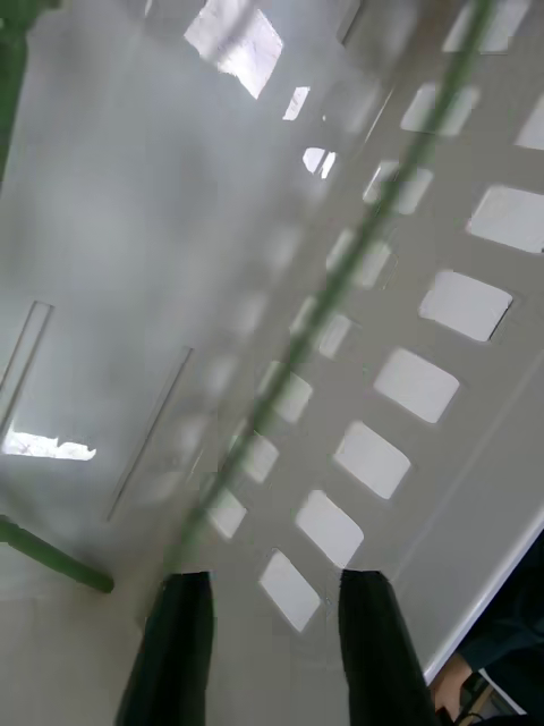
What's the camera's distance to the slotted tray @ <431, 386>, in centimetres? 12.3 cm.
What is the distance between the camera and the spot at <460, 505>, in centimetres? 11.4 cm.
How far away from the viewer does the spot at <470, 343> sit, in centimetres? 11.8 cm.
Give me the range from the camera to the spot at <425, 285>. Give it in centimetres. 12.8 cm.
